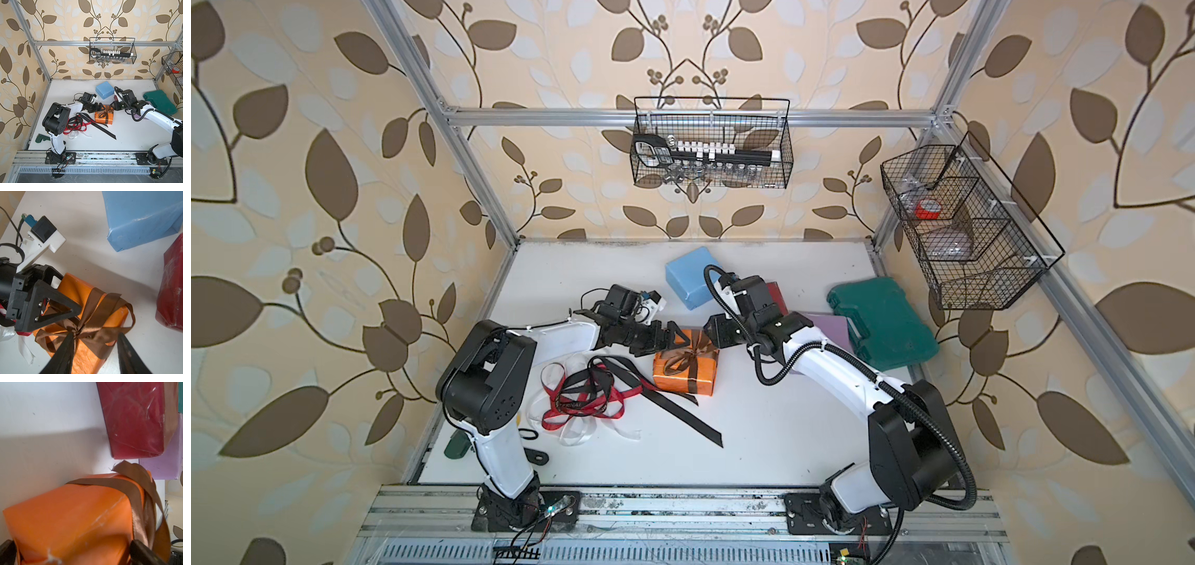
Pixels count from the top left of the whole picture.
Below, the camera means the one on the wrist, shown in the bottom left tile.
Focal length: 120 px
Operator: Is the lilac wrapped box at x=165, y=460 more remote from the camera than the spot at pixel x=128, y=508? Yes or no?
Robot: yes
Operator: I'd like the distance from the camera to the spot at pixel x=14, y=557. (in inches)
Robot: I'd say 3.3 in.
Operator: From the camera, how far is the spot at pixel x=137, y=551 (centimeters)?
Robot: The spot at pixel x=137, y=551 sits about 8.9 cm away.
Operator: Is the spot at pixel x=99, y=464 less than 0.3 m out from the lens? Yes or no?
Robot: yes
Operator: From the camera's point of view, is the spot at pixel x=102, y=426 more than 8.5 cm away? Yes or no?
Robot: yes
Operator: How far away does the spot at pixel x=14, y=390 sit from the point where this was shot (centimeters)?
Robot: It's roughly 9.4 cm from the lens.
